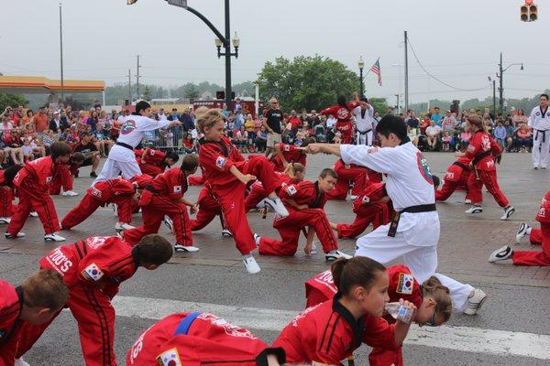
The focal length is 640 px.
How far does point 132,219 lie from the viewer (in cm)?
1180

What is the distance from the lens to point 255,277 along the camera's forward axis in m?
7.54

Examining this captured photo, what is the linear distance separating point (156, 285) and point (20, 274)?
6.06 ft

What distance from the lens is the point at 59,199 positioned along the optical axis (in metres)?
14.6

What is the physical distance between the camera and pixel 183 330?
3.33m

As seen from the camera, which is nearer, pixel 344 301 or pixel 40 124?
pixel 344 301

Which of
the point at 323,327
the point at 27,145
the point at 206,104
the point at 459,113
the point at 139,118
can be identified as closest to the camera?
the point at 323,327

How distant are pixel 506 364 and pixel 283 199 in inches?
156

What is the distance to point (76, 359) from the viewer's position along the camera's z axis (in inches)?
202

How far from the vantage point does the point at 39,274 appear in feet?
12.8

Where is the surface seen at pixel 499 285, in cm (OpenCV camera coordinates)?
(240, 110, 688)

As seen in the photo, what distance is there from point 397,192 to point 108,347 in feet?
8.88

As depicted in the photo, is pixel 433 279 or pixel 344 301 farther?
pixel 433 279

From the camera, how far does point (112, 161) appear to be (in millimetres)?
11781

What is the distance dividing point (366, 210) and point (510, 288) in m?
2.74

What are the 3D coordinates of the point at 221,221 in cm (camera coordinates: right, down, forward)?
(-88, 64, 1060)

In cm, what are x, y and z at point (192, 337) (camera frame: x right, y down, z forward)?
(-42, 78, 325)

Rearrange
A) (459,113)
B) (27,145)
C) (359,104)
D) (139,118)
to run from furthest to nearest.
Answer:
(459,113), (27,145), (359,104), (139,118)

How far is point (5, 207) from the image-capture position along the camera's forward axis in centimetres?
1166

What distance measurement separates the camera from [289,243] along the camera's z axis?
8.55 m

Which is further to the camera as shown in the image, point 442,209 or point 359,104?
point 359,104

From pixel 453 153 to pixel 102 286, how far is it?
23571 mm

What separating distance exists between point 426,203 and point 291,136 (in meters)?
21.2
